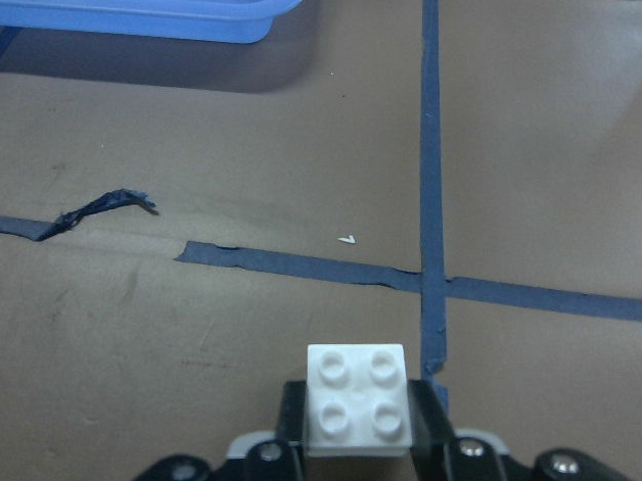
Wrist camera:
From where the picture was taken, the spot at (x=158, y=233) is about 8.0 inches away.
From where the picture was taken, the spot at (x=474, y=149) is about 9.4 inches away.
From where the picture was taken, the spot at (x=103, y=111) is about 9.4 inches away.
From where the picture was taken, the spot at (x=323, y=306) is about 7.4 inches away.
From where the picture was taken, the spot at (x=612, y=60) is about 11.2 inches away.
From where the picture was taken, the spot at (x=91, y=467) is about 6.0 inches away.
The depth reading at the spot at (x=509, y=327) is 7.4 inches.
